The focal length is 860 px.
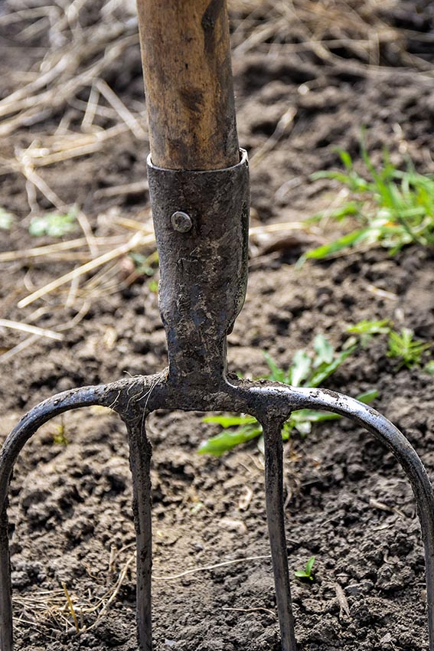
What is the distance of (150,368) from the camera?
2.23 m

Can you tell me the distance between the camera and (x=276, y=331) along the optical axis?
2301 mm

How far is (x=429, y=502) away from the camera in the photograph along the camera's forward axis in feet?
4.38

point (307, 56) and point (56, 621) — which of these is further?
point (307, 56)

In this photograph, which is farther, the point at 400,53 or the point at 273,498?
the point at 400,53

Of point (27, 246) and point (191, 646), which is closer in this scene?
point (191, 646)

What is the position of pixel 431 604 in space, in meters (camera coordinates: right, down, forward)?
(0.34, 0.44, 1.38)

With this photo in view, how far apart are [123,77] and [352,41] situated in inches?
37.3

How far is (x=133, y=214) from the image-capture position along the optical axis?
2.89 metres

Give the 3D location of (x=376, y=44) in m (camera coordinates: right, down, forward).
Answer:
(0.63, -1.11, 3.38)

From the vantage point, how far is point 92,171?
3111mm

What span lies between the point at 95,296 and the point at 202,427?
0.67 metres

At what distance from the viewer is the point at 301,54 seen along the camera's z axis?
344 centimetres

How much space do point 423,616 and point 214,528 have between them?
19.0 inches

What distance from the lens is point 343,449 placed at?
6.23 ft

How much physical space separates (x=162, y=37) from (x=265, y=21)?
2.63m

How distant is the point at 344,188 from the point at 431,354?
895 millimetres

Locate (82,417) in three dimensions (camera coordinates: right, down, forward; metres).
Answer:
(-0.33, 0.23, 2.14)

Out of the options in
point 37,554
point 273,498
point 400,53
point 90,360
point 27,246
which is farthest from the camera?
point 400,53

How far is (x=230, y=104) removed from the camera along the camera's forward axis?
1309 millimetres

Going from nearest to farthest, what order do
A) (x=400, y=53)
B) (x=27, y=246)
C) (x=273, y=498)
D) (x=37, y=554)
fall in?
(x=273, y=498)
(x=37, y=554)
(x=27, y=246)
(x=400, y=53)

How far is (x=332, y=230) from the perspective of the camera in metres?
2.61

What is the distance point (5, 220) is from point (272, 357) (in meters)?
1.21
